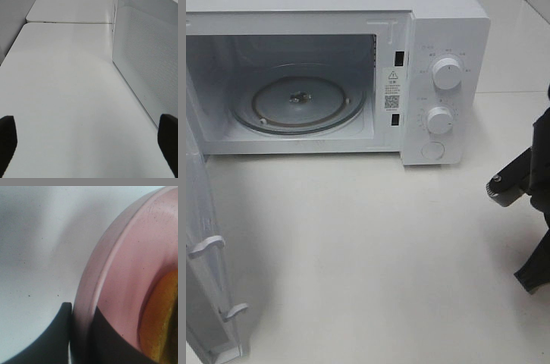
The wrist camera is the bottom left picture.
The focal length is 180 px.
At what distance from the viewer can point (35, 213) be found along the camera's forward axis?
16.7 centimetres

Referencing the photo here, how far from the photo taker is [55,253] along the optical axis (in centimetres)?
19.2

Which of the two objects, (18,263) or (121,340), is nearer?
(121,340)

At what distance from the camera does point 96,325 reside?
86 mm

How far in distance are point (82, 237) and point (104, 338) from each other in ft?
0.491

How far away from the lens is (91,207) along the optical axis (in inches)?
8.14

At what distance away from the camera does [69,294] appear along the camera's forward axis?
0.718ft

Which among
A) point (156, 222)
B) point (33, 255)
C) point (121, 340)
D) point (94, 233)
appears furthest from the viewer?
point (94, 233)

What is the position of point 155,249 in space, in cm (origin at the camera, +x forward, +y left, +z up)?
(15.9, -5.5, 2.1)

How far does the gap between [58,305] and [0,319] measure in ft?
0.207

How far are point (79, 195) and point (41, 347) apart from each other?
16.6cm

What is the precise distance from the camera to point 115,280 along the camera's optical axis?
0.143m

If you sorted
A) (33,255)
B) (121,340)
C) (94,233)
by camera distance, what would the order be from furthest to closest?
(94,233), (33,255), (121,340)

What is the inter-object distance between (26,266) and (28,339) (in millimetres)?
81

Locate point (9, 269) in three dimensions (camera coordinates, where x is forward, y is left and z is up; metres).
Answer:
(0.166, 0.072, 0.005)

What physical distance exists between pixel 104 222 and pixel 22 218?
10.1 cm

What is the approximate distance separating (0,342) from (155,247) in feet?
0.548

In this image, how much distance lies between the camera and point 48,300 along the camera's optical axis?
202mm

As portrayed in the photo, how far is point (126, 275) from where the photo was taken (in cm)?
14.9

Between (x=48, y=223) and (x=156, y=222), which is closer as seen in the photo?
(x=156, y=222)

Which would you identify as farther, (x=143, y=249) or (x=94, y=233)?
(x=94, y=233)

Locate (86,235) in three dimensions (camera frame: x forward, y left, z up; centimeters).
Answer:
(21.3, 0.2, 4.6)

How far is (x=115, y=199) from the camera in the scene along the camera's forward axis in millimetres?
228
